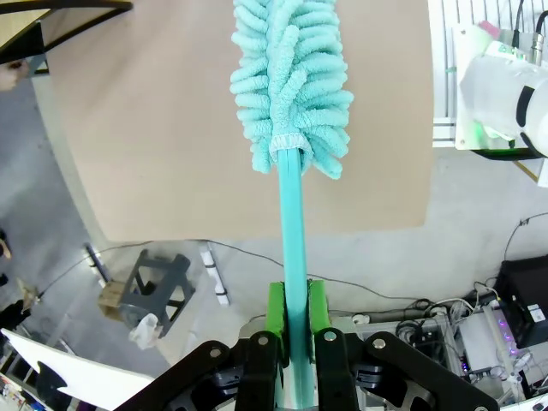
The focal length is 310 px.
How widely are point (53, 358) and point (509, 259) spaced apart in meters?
2.505

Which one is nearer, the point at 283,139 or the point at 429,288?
the point at 283,139

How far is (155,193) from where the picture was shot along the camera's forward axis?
1.628ft

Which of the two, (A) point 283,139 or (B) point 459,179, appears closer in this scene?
(A) point 283,139

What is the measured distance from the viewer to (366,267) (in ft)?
5.306

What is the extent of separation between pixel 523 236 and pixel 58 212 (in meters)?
2.911

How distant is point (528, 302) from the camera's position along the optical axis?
4.001 ft

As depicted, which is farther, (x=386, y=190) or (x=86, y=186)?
(x=86, y=186)

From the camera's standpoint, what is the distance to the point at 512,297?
136.8cm

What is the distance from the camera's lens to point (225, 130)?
429 millimetres

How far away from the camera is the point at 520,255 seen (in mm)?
1456

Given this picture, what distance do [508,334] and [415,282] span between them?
736mm

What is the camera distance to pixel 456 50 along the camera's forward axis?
433 millimetres

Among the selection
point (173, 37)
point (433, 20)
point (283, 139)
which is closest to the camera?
point (283, 139)

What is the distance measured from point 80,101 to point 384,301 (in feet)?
5.827

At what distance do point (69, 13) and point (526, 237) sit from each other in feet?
6.926

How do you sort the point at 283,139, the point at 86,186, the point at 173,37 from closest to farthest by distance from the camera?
1. the point at 283,139
2. the point at 173,37
3. the point at 86,186

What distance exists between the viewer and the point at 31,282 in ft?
7.445

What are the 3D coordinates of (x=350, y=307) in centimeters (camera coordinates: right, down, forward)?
(43.4, 58.2, 177.9)

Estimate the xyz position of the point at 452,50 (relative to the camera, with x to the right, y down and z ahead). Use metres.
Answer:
(0.307, -0.284, 0.438)

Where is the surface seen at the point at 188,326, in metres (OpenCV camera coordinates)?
(-0.658, 0.850, 2.119)

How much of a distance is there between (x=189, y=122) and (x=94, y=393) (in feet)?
5.084

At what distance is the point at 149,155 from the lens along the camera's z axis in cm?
46.2
